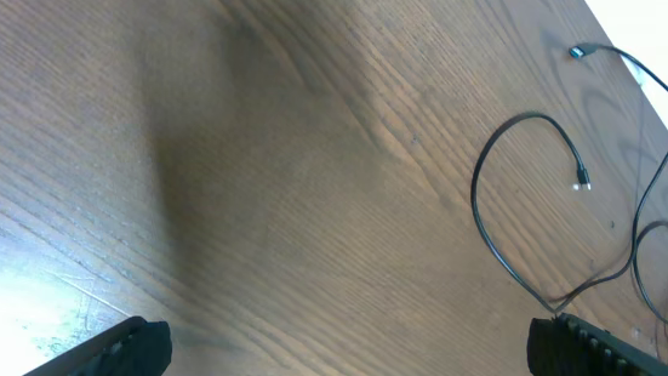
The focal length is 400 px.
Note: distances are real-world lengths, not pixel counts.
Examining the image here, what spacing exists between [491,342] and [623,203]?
0.30m

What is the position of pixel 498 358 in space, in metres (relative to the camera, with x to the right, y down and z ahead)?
(0.171, 0.176, 0.397)

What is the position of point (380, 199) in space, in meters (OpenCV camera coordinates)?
(0.039, 0.010, 0.328)

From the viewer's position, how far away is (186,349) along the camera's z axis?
257 mm

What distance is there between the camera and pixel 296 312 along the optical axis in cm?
29.3

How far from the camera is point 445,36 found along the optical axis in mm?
364

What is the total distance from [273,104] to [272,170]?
1.85 inches

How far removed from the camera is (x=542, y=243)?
43.2 centimetres

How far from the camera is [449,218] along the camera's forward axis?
36.5 centimetres

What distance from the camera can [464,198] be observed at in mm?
375

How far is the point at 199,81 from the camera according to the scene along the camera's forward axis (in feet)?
0.86

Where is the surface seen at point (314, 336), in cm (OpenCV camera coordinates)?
(-1.4, 11.3, 29.9)

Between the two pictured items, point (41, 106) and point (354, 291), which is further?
point (354, 291)

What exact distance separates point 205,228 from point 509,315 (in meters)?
0.32

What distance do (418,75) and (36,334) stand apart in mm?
326

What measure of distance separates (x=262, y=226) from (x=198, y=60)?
119mm

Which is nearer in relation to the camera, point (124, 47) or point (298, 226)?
point (124, 47)

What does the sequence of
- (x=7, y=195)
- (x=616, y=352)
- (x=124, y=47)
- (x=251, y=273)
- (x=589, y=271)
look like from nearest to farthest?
(x=616, y=352) < (x=7, y=195) < (x=124, y=47) < (x=251, y=273) < (x=589, y=271)

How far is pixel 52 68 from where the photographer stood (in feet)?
0.74

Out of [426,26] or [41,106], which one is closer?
[41,106]

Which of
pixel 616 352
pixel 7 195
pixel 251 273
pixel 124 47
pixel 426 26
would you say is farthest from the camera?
pixel 426 26

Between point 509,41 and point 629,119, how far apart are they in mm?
261

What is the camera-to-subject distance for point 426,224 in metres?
0.35
